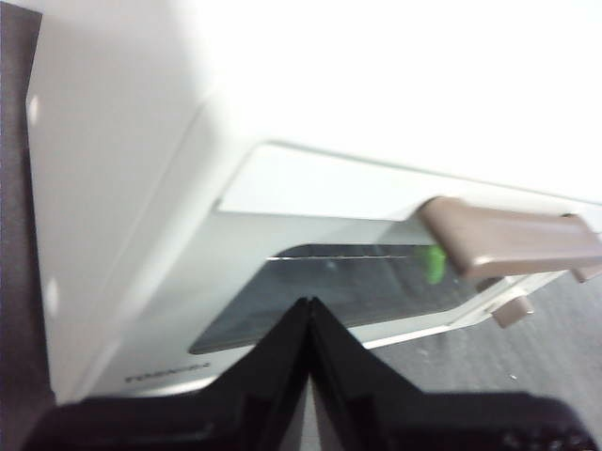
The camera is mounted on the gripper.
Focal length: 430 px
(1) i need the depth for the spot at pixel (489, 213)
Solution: roughly 0.156 meters
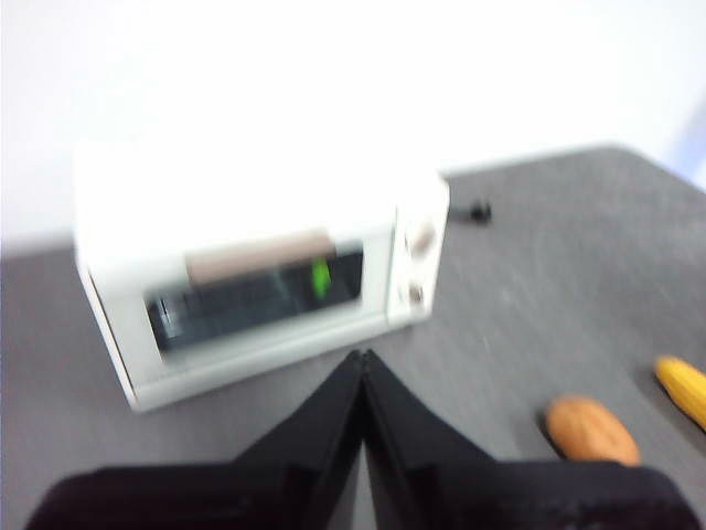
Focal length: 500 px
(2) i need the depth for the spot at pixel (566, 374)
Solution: roughly 0.610 meters
